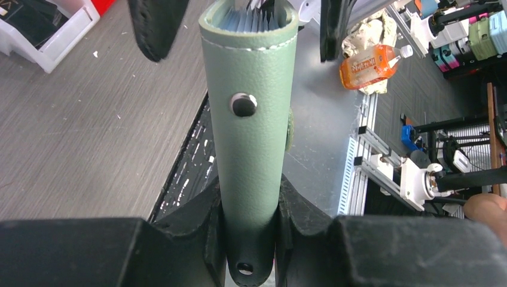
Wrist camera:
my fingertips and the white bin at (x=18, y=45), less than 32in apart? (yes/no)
yes

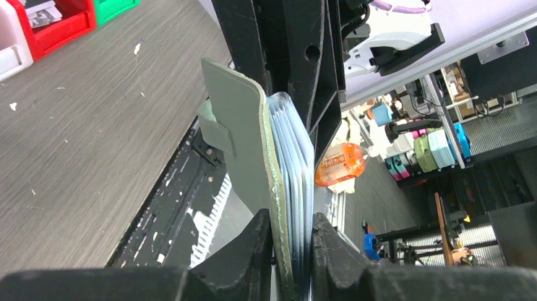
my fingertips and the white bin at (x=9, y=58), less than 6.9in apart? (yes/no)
no

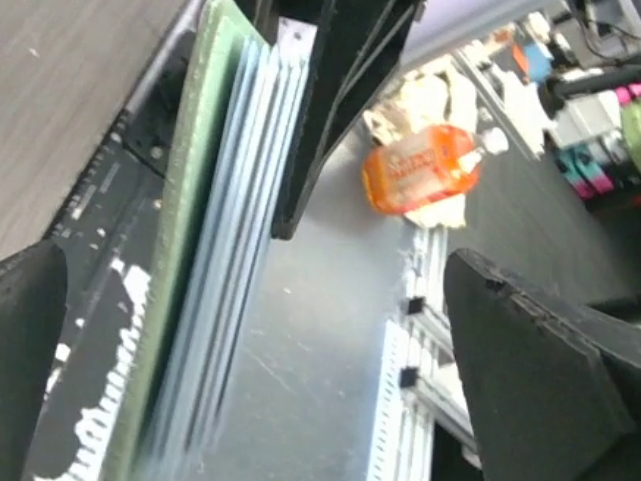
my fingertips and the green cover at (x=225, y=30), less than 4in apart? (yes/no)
yes

